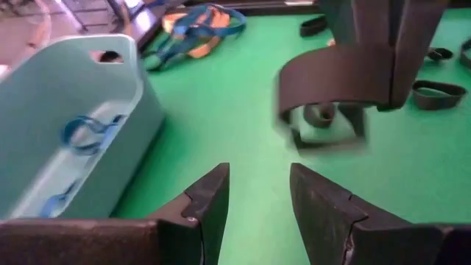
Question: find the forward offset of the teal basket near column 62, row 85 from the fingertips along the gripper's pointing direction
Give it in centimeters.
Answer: 27 cm

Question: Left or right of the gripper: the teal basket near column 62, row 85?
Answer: left

